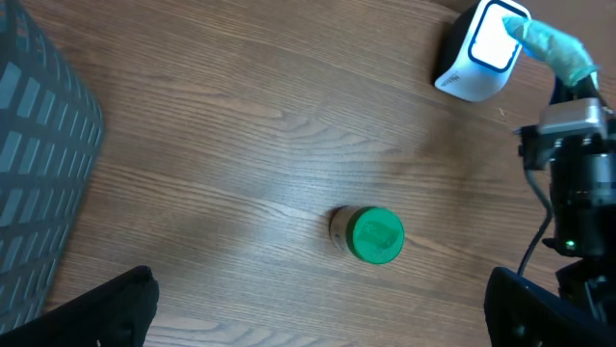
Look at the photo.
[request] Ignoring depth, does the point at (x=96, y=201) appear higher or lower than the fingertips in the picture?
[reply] In the picture, the point at (x=96, y=201) appears higher than the fingertips.
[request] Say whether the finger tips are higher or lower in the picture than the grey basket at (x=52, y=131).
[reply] In the picture, the finger tips appear lower than the grey basket at (x=52, y=131).
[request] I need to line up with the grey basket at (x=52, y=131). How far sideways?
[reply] About 19.6 centimeters to the left.
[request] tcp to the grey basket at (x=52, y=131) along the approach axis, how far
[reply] Approx. 15.5 centimeters.
